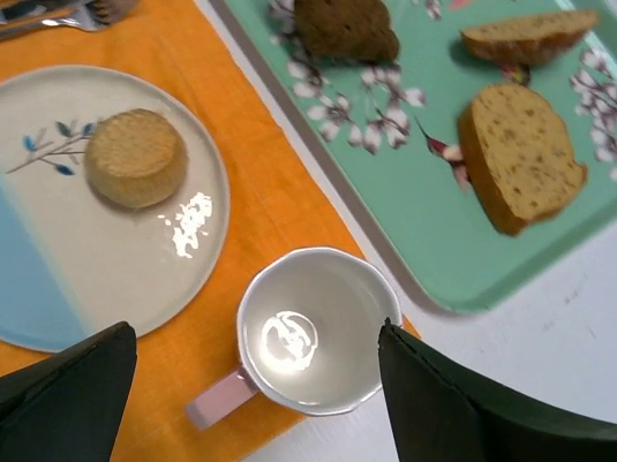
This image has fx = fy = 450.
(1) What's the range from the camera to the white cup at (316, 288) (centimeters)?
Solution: 26.3 cm
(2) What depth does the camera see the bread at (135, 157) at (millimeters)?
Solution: 290 mm
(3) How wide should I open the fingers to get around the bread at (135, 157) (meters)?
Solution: 0.067 m
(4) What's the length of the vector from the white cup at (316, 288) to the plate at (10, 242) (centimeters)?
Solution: 21.2 cm
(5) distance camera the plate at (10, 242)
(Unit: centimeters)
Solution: 30.7 cm
